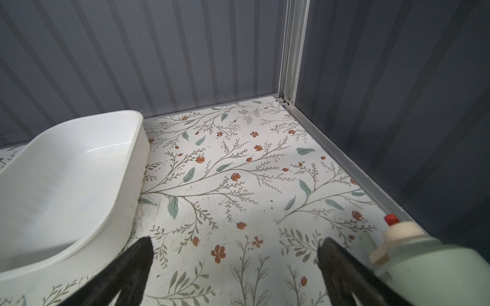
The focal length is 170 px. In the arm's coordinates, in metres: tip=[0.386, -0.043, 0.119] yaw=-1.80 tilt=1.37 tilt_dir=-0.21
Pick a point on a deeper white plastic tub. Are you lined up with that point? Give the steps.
Deeper white plastic tub: pixel (72, 181)
Going straight down, the gripper lands at: (240, 302)
Error right in the picture ≈ -0.271 m
Error up in the picture ≈ 0.148 m
Picture right, in the arm's axes = (cos(yaw), sin(yaw)) = (cos(-1.80), sin(-1.80)) = (-0.227, -0.974)
Picture up, in the arm's axes = (-sin(yaw), cos(yaw)) = (0.974, -0.227)
Move = error right × picture right + error up × picture up = -0.271 × (-0.227, -0.974) + 0.148 × (0.974, -0.227) = (0.206, 0.230) m
Target = tip + move = (0.386, -0.043) + (0.206, 0.230) = (0.592, 0.187) m
Length of the move = √(0.206² + 0.230²) = 0.309 m
Lined up (within 0.02 m)? 0.309 ≥ 0.02, so no
